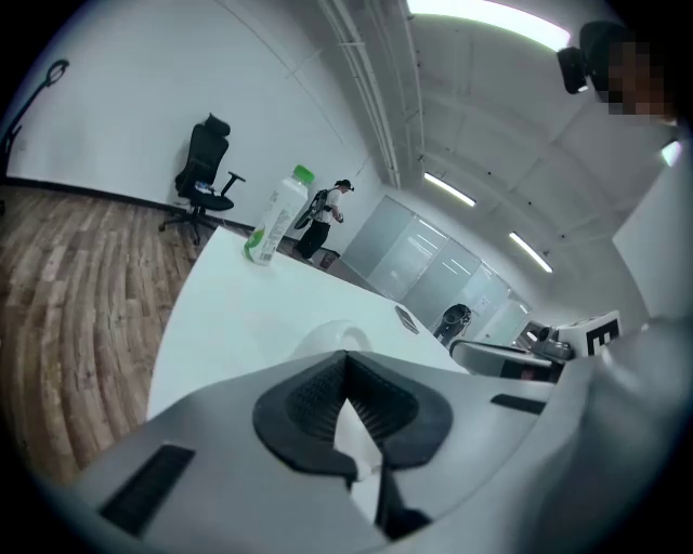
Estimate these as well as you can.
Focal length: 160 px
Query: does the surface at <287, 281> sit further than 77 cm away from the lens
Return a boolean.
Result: false
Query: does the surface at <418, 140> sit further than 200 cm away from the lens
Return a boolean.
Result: true
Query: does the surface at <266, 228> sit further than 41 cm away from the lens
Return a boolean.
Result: false
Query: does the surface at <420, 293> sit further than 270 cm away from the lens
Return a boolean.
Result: true
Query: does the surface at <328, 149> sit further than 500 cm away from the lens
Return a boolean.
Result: false
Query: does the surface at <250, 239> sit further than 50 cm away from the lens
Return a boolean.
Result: false
